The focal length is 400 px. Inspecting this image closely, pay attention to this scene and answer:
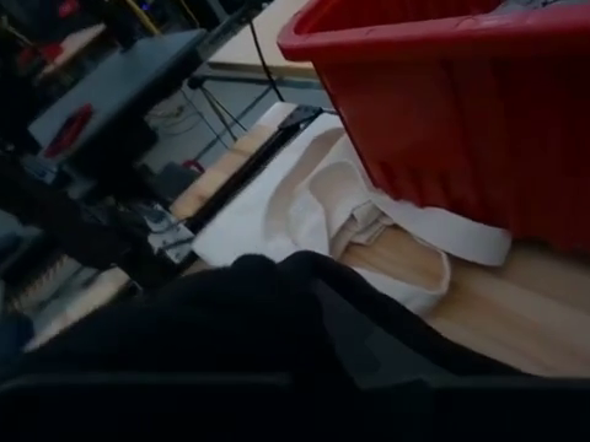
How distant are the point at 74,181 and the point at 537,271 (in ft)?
2.794

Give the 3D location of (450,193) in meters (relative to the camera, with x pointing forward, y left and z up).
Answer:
(0.366, -0.136, 0.024)

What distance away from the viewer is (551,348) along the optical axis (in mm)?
326

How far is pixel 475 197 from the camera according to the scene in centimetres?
34.8

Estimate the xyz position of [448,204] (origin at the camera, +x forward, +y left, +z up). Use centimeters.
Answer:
(38.1, -14.0, 1.5)

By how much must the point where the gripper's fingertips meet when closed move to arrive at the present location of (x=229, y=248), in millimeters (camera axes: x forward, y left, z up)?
(407, 87, -17)

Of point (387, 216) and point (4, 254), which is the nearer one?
point (387, 216)

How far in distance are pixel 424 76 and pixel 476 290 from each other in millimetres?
208

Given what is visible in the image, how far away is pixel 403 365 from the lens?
2.44 inches

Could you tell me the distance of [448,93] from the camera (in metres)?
0.278

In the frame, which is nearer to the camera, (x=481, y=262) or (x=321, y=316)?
(x=321, y=316)

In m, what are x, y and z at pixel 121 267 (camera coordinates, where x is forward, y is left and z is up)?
(0.539, 0.245, -0.065)

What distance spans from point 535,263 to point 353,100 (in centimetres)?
21.9

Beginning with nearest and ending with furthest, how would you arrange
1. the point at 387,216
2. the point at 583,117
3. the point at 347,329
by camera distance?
1. the point at 347,329
2. the point at 583,117
3. the point at 387,216

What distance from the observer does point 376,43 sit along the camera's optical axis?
0.273 m

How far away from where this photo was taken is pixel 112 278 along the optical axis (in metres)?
0.654

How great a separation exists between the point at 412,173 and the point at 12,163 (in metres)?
0.402

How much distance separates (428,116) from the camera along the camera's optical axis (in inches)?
12.10

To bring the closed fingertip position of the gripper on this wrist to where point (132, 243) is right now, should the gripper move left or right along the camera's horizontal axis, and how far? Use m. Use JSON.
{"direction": "left", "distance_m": 0.222}

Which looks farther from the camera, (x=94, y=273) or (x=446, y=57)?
(x=94, y=273)

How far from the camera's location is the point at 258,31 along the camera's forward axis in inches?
39.28

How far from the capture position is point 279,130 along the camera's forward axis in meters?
0.693

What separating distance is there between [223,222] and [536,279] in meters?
0.372

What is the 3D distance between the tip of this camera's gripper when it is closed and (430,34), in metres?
0.202

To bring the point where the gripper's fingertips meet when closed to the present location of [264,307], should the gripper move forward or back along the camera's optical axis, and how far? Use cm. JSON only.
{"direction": "back", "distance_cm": 2.8}

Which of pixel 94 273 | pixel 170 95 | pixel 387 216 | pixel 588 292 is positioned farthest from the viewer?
pixel 170 95

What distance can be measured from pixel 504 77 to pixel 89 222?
0.443 m
